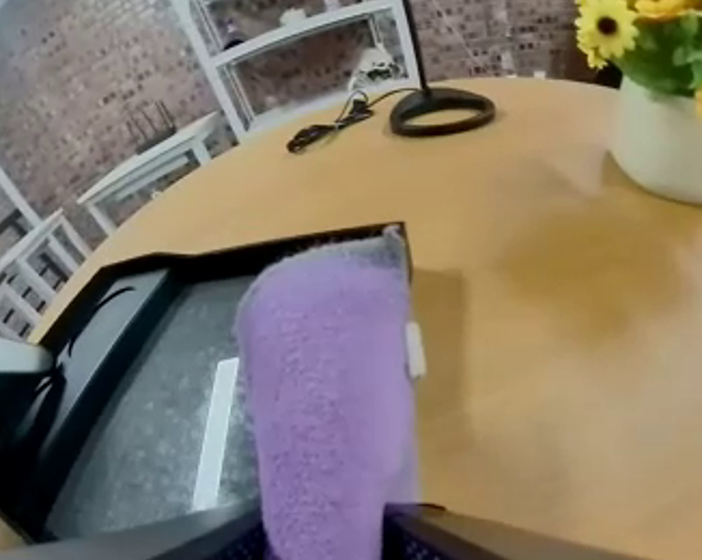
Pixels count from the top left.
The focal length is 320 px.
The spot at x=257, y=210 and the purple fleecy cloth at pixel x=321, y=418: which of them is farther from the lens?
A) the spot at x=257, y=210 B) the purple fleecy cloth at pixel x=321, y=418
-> A
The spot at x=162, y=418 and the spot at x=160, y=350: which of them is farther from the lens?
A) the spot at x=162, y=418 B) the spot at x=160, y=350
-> B
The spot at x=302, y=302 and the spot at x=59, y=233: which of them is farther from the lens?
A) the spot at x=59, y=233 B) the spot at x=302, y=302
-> A
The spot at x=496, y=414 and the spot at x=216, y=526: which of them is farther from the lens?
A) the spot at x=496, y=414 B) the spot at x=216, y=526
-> A
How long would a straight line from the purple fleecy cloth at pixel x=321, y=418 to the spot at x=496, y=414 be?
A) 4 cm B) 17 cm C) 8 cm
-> C
